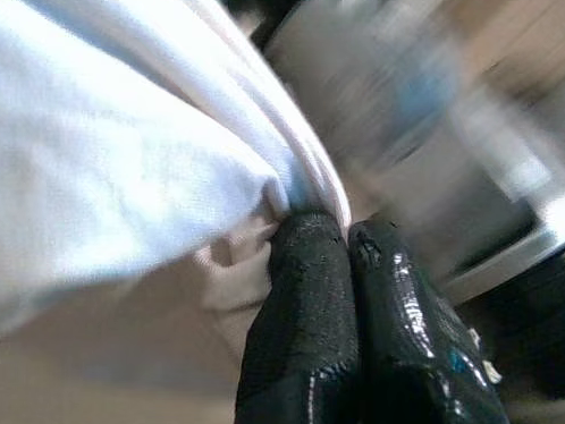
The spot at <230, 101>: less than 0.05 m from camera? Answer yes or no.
no
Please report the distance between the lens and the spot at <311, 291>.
0.067 m
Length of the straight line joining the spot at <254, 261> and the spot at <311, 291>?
0.022 m
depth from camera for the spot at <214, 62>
0.079 m
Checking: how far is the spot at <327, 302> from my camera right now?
0.065 m
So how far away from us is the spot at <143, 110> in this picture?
0.075 m
